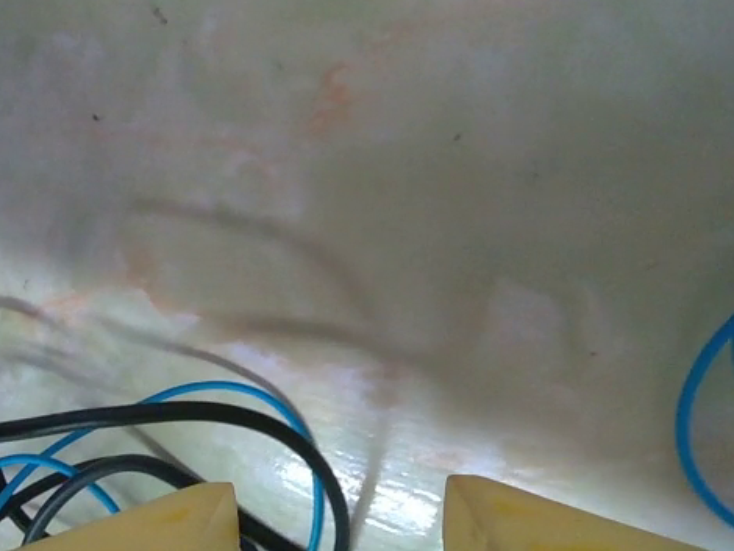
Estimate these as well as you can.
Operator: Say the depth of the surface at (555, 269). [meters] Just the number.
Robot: 0.107
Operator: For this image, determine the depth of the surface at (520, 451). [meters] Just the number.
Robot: 0.113
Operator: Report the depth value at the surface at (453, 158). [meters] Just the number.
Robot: 0.112
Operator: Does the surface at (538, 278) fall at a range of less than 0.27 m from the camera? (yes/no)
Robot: Yes.
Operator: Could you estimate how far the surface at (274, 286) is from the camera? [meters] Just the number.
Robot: 0.130
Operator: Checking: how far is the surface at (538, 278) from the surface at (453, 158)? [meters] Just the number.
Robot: 0.026
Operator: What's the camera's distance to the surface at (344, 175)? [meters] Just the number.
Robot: 0.121
